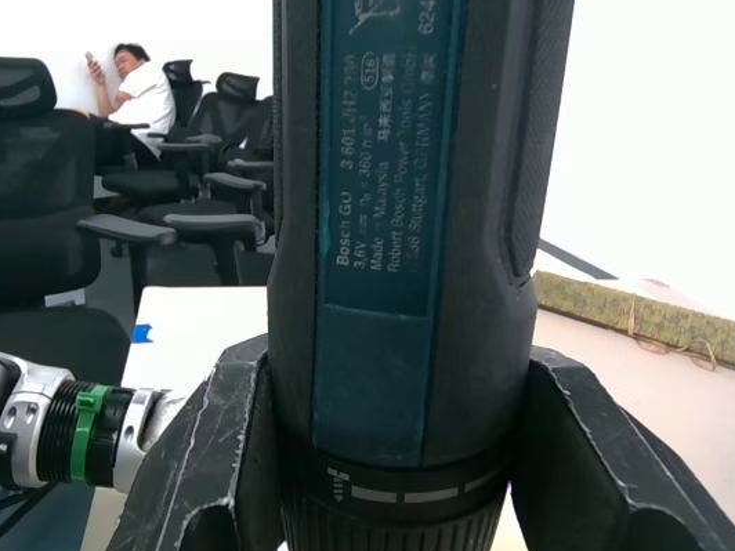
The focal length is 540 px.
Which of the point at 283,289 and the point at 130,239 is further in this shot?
the point at 130,239

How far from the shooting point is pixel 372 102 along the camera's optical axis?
2.32 inches

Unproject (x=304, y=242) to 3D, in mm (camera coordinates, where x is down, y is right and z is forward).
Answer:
(-4, -7, 64)

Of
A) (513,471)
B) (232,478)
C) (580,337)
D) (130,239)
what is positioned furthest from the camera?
(130,239)

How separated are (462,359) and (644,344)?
26.62 inches

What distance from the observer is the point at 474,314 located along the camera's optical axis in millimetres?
63

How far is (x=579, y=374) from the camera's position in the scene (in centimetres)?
7.3

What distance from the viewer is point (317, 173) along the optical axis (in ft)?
0.203

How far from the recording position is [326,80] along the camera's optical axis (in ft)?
0.195

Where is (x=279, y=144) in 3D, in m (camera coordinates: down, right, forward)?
(-0.015, -0.010, 0.065)

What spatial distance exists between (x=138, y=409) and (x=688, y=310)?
63.1 cm

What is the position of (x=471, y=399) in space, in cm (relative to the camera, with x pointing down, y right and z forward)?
(1.5, 1.3, 6.7)

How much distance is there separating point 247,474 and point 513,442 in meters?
0.038

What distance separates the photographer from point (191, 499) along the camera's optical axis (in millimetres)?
55

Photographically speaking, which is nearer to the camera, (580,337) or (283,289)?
(283,289)

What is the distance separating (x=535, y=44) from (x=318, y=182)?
2.8 centimetres

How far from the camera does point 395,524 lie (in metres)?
0.072

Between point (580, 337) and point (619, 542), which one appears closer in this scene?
point (619, 542)

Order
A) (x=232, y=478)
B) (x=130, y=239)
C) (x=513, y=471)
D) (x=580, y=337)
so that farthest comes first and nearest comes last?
(x=130, y=239)
(x=580, y=337)
(x=513, y=471)
(x=232, y=478)

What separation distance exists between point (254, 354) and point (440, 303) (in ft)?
0.104

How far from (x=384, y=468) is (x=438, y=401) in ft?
0.040

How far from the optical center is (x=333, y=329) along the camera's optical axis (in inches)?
2.56

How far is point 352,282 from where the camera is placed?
6.3 cm
